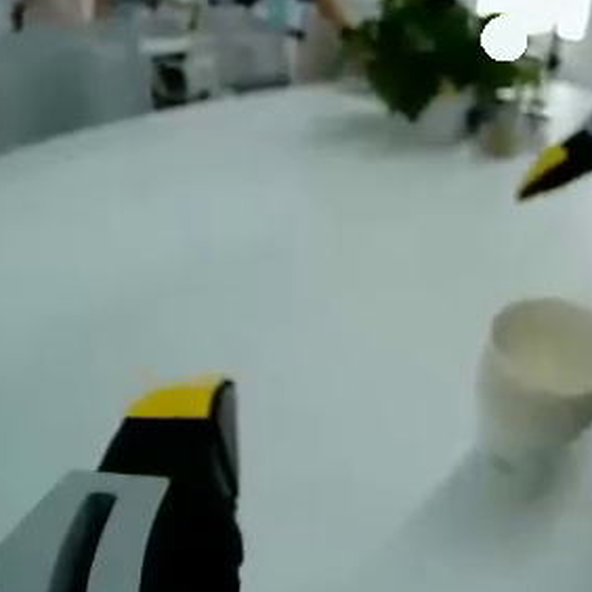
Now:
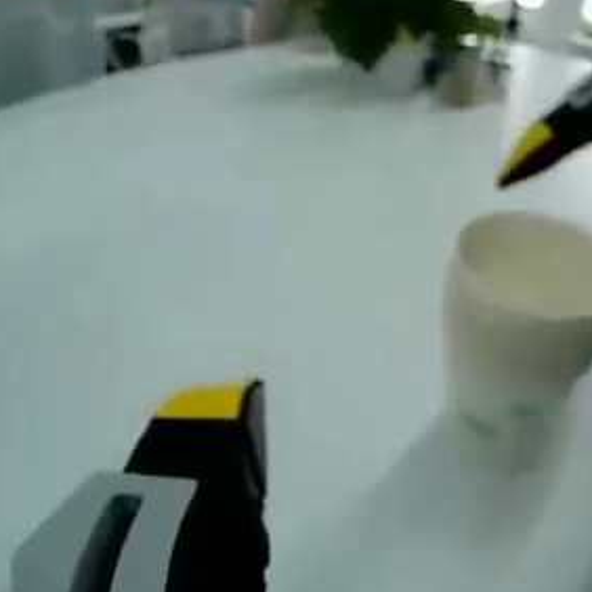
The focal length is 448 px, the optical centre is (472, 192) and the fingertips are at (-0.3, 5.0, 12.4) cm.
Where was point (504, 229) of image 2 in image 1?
[532, 313]
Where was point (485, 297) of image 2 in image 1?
[513, 373]
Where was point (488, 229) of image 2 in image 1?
[518, 316]
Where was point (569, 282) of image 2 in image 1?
[577, 360]
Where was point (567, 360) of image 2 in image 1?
[573, 421]
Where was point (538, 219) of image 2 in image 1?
[560, 304]
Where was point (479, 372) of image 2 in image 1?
[506, 426]
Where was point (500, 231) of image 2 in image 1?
[528, 315]
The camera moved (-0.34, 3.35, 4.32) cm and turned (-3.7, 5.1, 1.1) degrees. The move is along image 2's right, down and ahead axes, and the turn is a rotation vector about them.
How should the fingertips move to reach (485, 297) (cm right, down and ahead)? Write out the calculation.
Same point in image 1: (513, 373)
Lens distortion: too large to triangulate
Depth by eye ≈ 15.6 cm
Right of the camera = (x − centre x) × depth / focal length = (485 − 472) × 15.6 / 448 = 0.5 cm
Down from the camera = (y − centre y) × depth / focal length = (297 − 192) × 15.6 / 448 = 3.7 cm
Offset = (right, down, depth) − fingertips = (0.5, 3.7, 15.6) − (-0.3, 5.0, 12.4) = (0.8, -1.3, 3.2) cm
Is that point where the fingertips would close? no
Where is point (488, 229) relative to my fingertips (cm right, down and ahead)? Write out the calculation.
Same point in image 1: (518, 316)
Lens distortion: too large to triangulate
Depth by eye ≈ 19.3 cm
Right of the camera = (x − centre x) × depth / focal length = (488 − 472) × 19.3 / 448 = 0.7 cm
Down from the camera = (y − centre y) × depth / focal length = (229 − 192) × 19.3 / 448 = 1.6 cm
Offset = (right, down, depth) − fingertips = (0.7, 1.6, 19.3) − (-0.3, 5.0, 12.4) = (1.0, -3.4, 6.9) cm
Is that point where the fingertips would close? no
